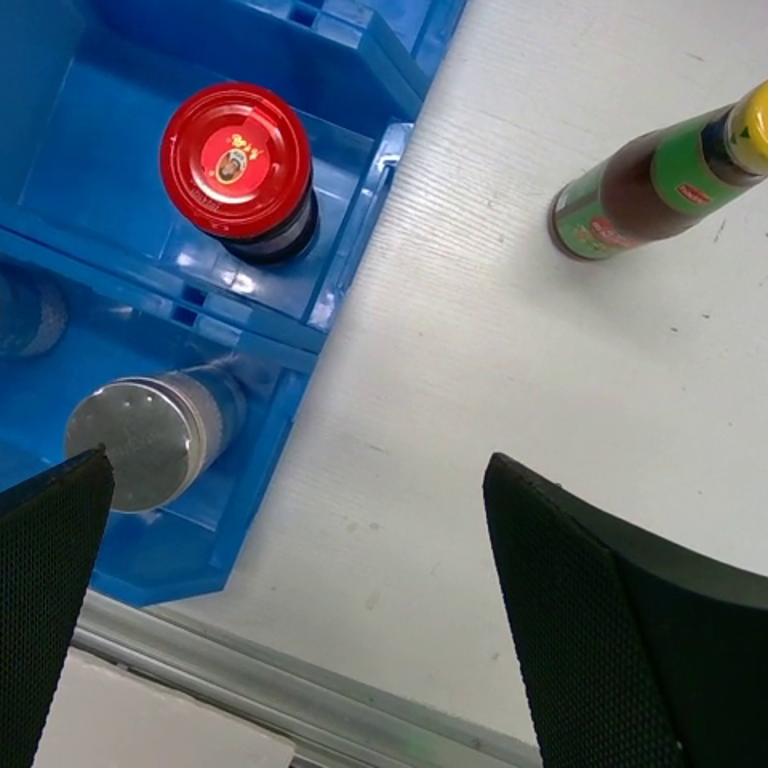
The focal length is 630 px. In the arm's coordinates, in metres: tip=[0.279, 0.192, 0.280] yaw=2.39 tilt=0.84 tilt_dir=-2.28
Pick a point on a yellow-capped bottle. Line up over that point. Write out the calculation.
Yellow-capped bottle: pixel (682, 172)
Where the gripper would land: (330, 400)
Error right in the picture ~ 0.151 m
Error up in the picture ~ 0.105 m
Picture right, in the arm's axes = (cos(yaw), sin(yaw)) = (cos(2.39), sin(2.39)) = (-0.731, 0.683)
Picture up, in the arm's axes = (-sin(yaw), cos(yaw)) = (-0.683, -0.731)
Move = error right * picture right + error up * picture up = 0.151 * (-0.731, 0.683) + 0.105 * (-0.683, -0.731) = (-0.182, 0.026) m
New position = tip + move = (0.279, 0.192) + (-0.182, 0.026) = (0.097, 0.218) m
Length of the move = sqrt((-0.182)**2 + 0.026**2) = 0.184 m
Lined up before moving (within 0.02 m)? 0.184 >= 0.02, so no
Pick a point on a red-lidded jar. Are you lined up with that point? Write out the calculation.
Red-lidded jar: pixel (234, 144)
Where the gripper would land: (330, 400)
Error right in the picture ~ -0.038 m
Error up in the picture ~ 0.117 m
Picture right, in the arm's axes = (cos(yaw), sin(yaw)) = (cos(2.39), sin(2.39)) = (-0.731, 0.683)
Picture up, in the arm's axes = (-sin(yaw), cos(yaw)) = (-0.683, -0.731)
Move = error right * picture right + error up * picture up = -0.038 * (-0.731, 0.683) + 0.117 * (-0.683, -0.731) = (-0.052, -0.111) m
New position = tip + move = (0.279, 0.192) + (-0.052, -0.111) = (0.227, 0.081) m
Length of the move = sqrt((-0.052)**2 + (-0.111)**2) = 0.123 m
Lined up (within 0.02 m)? 0.123 >= 0.02, so no
